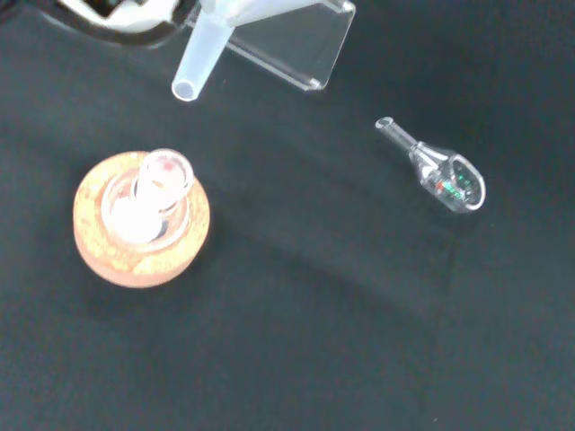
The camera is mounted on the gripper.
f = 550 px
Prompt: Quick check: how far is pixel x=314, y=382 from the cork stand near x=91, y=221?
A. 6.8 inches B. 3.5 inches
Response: A. 6.8 inches

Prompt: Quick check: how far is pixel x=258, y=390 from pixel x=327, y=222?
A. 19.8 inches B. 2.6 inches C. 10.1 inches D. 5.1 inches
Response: D. 5.1 inches

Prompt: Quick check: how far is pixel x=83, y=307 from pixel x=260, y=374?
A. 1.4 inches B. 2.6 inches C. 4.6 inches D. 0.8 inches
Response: C. 4.6 inches

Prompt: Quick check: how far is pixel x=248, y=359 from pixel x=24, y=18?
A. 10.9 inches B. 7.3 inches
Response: A. 10.9 inches

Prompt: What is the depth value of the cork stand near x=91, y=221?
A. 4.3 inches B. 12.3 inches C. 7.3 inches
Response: B. 12.3 inches

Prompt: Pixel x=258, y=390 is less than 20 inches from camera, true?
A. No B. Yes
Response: B. Yes

